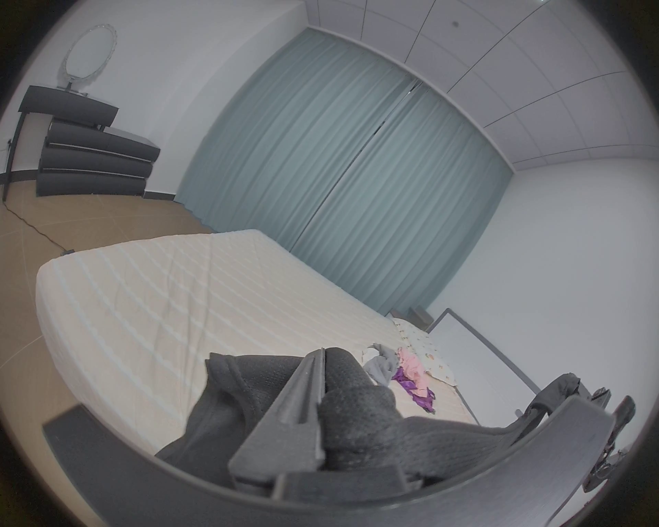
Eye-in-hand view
The point at [425, 385] and the point at [477, 324]: which of them is farther from the lens?
Answer:
The point at [477, 324] lies farther out.
How far back from the lens is the point at [452, 257]?
Answer:
I'd estimate 1.8 meters.
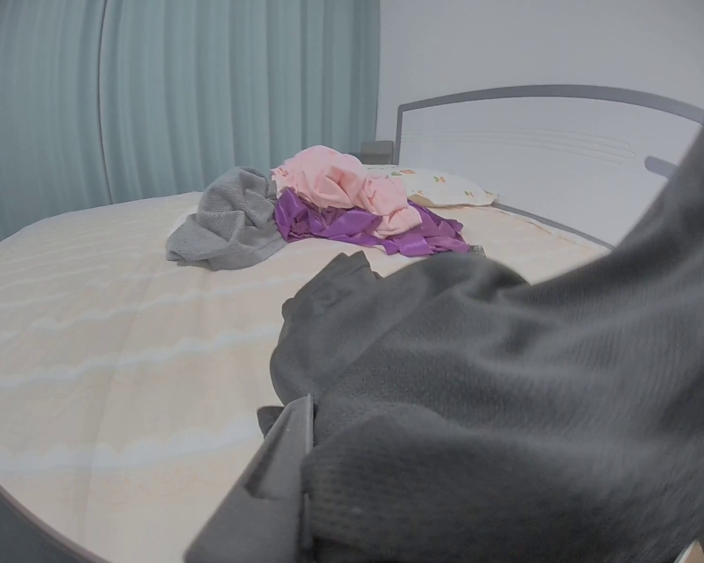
The point at [242, 387] and the point at [195, 257]: which of them is farther from the lens?
Answer:
The point at [195, 257] lies farther out.
How far back from the lens is the point at [249, 291]?
Answer:
I'd estimate 0.2 meters.
